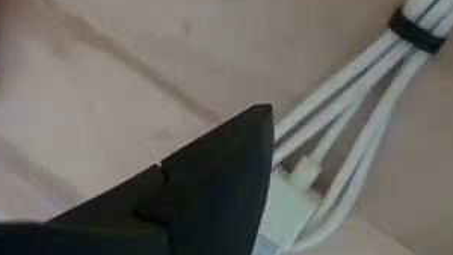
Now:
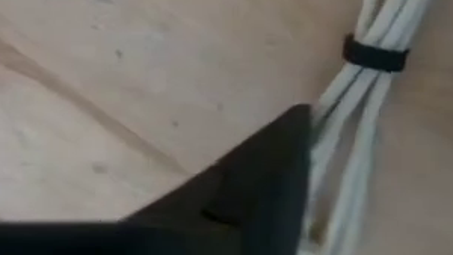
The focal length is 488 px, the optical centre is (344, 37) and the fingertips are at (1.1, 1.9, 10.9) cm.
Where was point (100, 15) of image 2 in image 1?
out of view
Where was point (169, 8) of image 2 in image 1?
out of view
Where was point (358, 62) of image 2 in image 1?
[399, 33]
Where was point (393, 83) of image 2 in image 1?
[428, 58]
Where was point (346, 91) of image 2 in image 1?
[377, 60]
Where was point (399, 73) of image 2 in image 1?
[435, 50]
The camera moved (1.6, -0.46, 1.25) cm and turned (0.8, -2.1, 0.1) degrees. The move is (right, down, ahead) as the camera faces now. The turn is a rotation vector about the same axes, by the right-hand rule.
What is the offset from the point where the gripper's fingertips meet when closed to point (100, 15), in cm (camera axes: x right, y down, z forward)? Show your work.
Same point in image 1: out of view, so can't triangulate
Depth ≈ 10.6 cm
Right of the camera = (x - centre x) * depth / focal length = (100 - 344) * 10.6 / 488 = -5.3 cm
Down from the camera = (y - centre y) * depth / focal length = (15 - 37) * 10.6 / 488 = -0.5 cm
From the fingertips = (right, down, depth) - fingertips = (-5.3, -0.5, 10.6) - (1.1, 1.9, 10.9) = (-6.4, -2.4, -0.3) cm
Between the fingers? no
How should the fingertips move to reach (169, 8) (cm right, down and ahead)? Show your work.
Same point in image 1: out of view, so can't triangulate
Depth ≈ 10.3 cm
Right of the camera = (x - centre x) * depth / focal length = (169 - 344) * 10.3 / 488 = -3.7 cm
Down from the camera = (y - centre y) * depth / focal length = (8 - 37) * 10.3 / 488 = -0.6 cm
From the fingertips = (right, down, depth) - fingertips = (-3.7, -0.6, 10.3) - (1.1, 1.9, 10.9) = (-4.8, -2.5, -0.6) cm
Between the fingers? no
